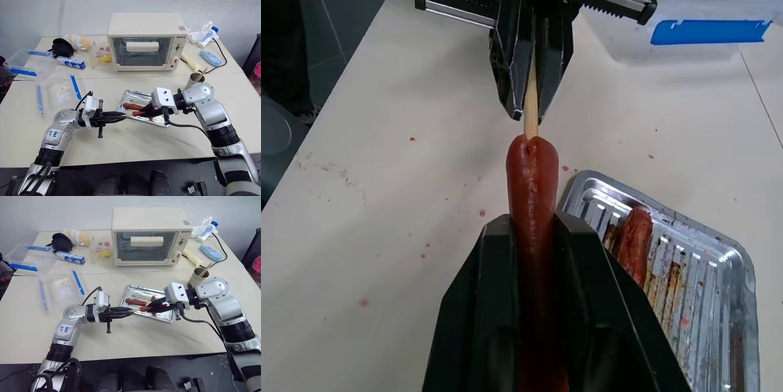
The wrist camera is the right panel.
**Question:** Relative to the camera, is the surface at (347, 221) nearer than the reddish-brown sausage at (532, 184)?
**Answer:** no

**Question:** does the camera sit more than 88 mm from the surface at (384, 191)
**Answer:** yes

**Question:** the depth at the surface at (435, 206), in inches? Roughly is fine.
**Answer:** 8 in

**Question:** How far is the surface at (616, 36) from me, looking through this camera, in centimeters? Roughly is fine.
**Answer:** 34 cm

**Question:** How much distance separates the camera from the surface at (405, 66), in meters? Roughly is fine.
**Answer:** 0.25 m

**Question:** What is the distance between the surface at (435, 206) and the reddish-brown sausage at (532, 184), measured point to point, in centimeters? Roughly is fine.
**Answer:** 13 cm

